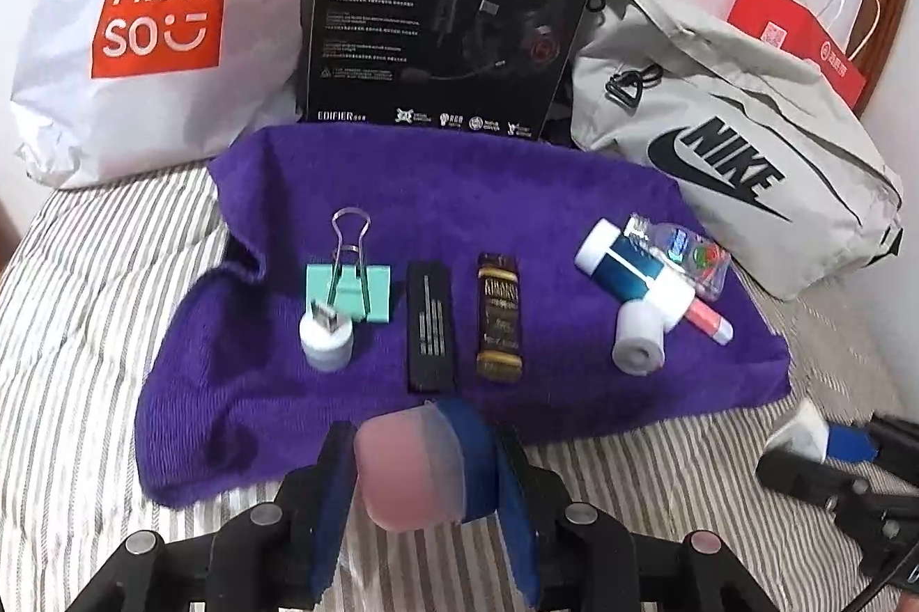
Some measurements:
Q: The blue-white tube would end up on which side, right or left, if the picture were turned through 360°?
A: Right.
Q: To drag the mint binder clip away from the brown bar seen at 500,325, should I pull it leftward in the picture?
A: Yes.
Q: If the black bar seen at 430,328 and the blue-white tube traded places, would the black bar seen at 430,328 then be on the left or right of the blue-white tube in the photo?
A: Right.
